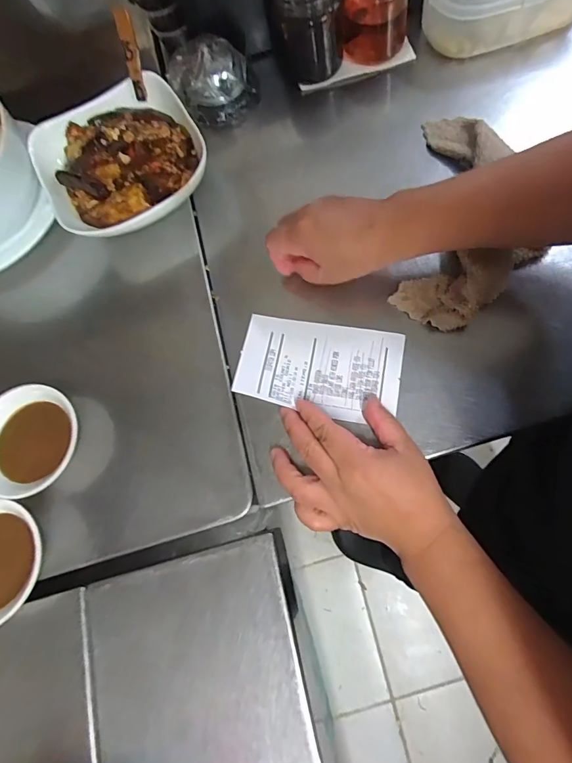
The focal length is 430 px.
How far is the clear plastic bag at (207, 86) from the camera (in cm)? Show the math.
Endpoints: (186, 41), (241, 121)
Actual size ≈ 10.1 cm
Apparent size = √((241 − 186)² + (121 − 41)²) = 97 px
Depth = focal length × actual size / apparent size = 430 × 10.1 / 97 = 44.8 cm
